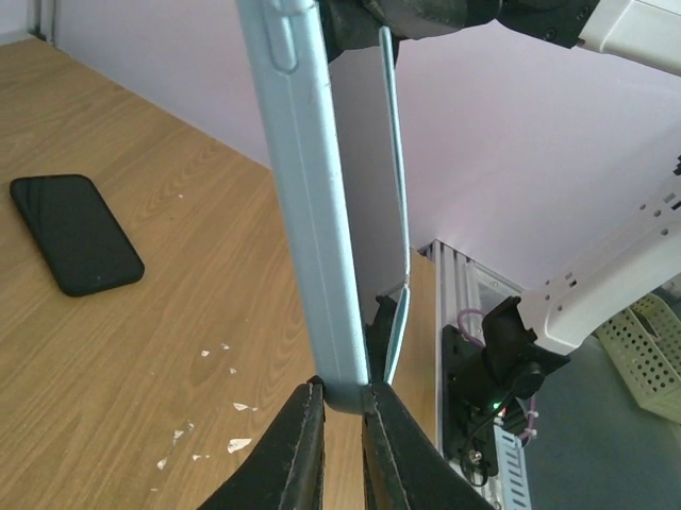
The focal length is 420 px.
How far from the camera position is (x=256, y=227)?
559mm

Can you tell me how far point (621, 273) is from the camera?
36.3 centimetres

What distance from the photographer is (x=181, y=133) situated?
2.018ft

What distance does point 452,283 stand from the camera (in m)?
0.703

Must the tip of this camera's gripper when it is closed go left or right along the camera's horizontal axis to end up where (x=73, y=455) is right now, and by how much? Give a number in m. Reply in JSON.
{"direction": "left", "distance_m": 0.193}

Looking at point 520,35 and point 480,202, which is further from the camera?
point 480,202

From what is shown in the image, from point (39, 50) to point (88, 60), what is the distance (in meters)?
0.084

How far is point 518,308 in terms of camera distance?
0.455 m

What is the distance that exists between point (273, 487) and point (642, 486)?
0.750 metres

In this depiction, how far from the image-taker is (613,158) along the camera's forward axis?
629 mm

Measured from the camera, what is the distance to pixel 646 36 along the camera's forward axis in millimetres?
231

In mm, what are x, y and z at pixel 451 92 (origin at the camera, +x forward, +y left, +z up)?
(609, -165, 244)

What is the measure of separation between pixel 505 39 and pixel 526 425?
51.4cm

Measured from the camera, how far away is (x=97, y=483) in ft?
0.965

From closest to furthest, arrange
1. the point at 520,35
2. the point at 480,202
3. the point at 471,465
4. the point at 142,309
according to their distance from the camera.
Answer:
the point at 142,309 → the point at 471,465 → the point at 520,35 → the point at 480,202

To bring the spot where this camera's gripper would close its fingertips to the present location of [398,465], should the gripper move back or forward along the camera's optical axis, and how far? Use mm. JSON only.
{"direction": "back", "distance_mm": 34}

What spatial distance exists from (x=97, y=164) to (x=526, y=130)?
591 millimetres

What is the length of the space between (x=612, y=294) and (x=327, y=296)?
38.7 cm

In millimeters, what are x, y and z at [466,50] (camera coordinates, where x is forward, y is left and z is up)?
(573, -176, 289)

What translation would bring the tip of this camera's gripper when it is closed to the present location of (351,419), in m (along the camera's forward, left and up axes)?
(0.339, -0.012, -0.133)

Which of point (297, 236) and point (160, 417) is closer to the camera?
point (297, 236)

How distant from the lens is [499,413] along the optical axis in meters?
0.538

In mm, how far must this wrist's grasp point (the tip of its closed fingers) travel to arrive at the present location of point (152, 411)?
307

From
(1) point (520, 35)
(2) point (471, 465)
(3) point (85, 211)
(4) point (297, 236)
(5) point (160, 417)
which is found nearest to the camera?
(4) point (297, 236)

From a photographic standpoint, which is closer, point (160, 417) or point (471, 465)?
point (160, 417)

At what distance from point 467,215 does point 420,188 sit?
0.098 metres

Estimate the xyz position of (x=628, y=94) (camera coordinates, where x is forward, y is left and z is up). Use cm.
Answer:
(57.4, -40.2, 23.0)
